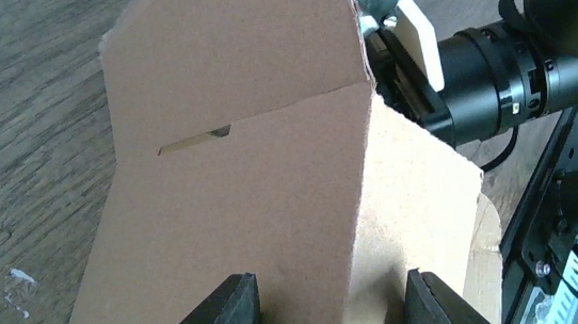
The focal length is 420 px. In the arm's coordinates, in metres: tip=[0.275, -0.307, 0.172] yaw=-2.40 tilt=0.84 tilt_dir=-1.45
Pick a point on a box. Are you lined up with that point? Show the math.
Box: pixel (267, 163)
Where the gripper would land if lowered straight down: (332, 297)
Gap right in the picture ≈ -0.010 m
Gap up in the picture ≈ 0.032 m
Picture right, in the arm's axes = (cos(yaw), sin(yaw)) = (cos(-2.40), sin(-2.40)) = (-0.737, -0.675)
Picture up, in the arm's axes = (-sin(yaw), cos(yaw)) = (0.675, -0.737)
Move = gap right × picture right + gap up × picture up = -0.010 × (-0.737, -0.675) + 0.032 × (0.675, -0.737) = (0.029, -0.017) m
New position = tip + move = (0.275, -0.307) + (0.029, -0.017) = (0.304, -0.324) m
Distance to move = √(0.029² + (-0.017)²) = 0.034 m
Lined up (within 0.02 m)? 0.034 ≥ 0.02, so no
